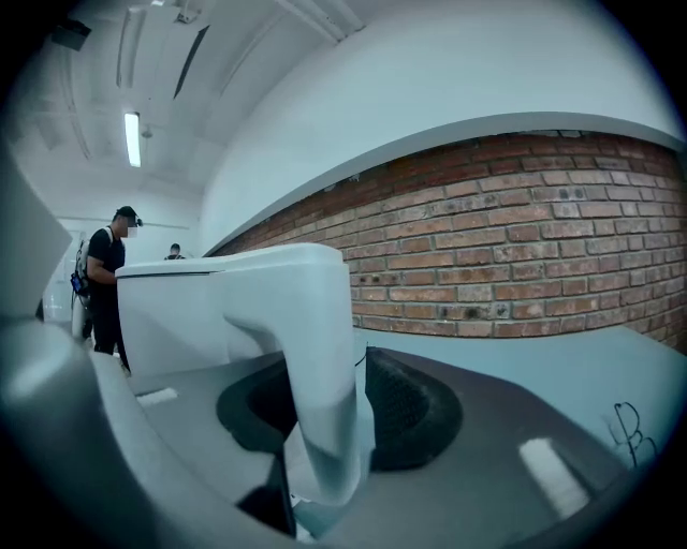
Input: how far is the spot at pixel x=342, y=161 from the spot at pixel x=418, y=254 in real life
Answer in centimetres.
Output: 46.2cm
Input: What's the distance to the spot at pixel x=325, y=201 from the camera position, in centimetres?
Output: 80.4cm
Input: Pick the farther one: the spot at pixel x=367, y=222 or the spot at pixel x=418, y=254.
Output: the spot at pixel x=367, y=222
Input: Is the spot at pixel x=450, y=213 at less than 25cm from the camera?
Output: nope
Input: What's the depth of the spot at pixel x=443, y=179 in this frame, in centimetres?
Output: 47.8cm
Input: Roughly how far is the spot at pixel x=325, y=201 from the spot at pixel x=365, y=216 in the actual scene, in centimetres?
Output: 26.2cm
Input: Could you work out the distance between the spot at pixel x=367, y=222 and the spot at pixel x=443, y=179, in centimetres?
Output: 33.8cm
